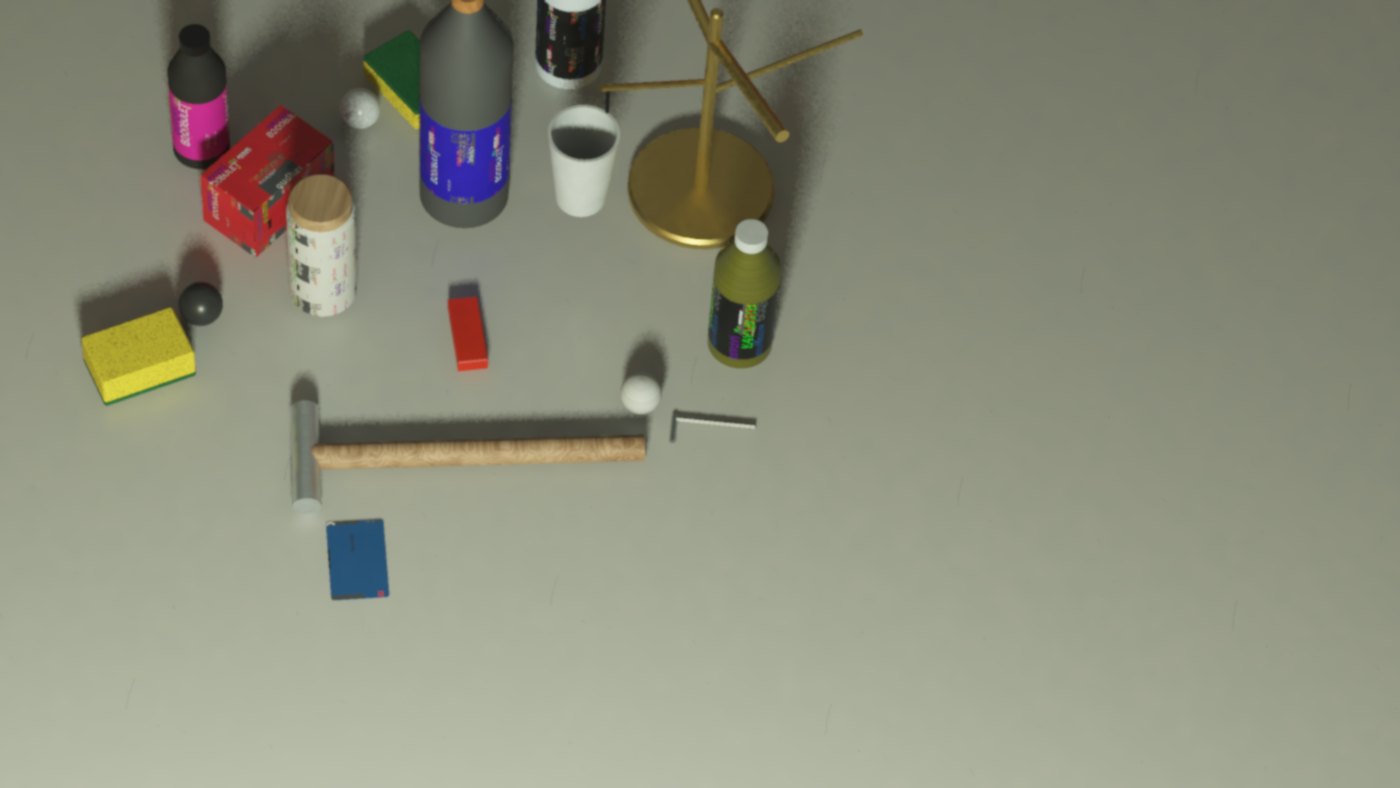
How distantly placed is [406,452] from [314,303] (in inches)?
7.54

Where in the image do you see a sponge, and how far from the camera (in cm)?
[138,356], 411.7 cm

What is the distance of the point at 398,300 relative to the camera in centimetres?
421.7

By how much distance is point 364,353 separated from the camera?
4.179 metres

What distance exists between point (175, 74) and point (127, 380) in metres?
0.308

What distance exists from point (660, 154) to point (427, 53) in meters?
0.327

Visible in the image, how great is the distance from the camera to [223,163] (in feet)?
13.795

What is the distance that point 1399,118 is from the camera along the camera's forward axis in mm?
4412

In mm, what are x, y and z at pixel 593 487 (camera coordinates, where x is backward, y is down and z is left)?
(-4107, 88, 100)

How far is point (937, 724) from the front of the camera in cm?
398.2

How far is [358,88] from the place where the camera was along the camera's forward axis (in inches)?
169.94

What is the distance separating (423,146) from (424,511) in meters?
0.368

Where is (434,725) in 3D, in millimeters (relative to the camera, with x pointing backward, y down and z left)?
(-3952, 300, 240)

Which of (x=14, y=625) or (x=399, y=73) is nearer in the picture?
(x=14, y=625)

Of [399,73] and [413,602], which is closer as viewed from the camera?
[413,602]

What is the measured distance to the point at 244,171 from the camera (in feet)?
13.781

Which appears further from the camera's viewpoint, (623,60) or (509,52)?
(623,60)

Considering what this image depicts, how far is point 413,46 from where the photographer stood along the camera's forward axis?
4.357m

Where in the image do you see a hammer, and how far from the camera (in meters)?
[434, 453], 4.091 meters
